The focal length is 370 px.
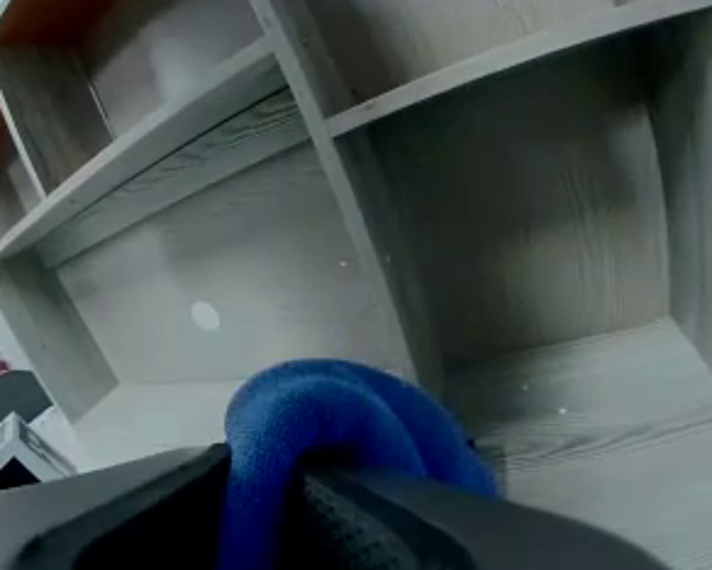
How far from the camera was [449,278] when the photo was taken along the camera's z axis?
0.387 metres

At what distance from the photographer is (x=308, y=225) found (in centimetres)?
39.5

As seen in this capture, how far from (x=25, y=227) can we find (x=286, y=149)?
1.096 ft

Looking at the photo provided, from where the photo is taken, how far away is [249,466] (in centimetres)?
8.7

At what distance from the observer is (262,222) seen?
0.406m

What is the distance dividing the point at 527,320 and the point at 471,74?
0.901 feet

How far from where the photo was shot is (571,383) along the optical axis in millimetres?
332

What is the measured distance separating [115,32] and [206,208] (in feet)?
0.838

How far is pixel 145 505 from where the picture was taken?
0.062 meters

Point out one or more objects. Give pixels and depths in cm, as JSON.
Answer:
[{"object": "cloth", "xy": [310, 439], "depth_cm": 9.4}]

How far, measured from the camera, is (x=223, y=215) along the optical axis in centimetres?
41.2

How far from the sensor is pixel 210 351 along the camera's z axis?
0.525 m

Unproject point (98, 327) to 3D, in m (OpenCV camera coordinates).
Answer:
(-0.476, 0.090, 0.580)

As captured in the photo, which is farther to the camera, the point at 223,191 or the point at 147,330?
the point at 147,330

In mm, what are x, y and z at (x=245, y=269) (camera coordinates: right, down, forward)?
(-137, -19, 443)

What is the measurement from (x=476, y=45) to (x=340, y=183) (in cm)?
19.3

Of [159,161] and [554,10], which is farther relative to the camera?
[159,161]

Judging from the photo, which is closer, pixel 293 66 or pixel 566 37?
pixel 566 37
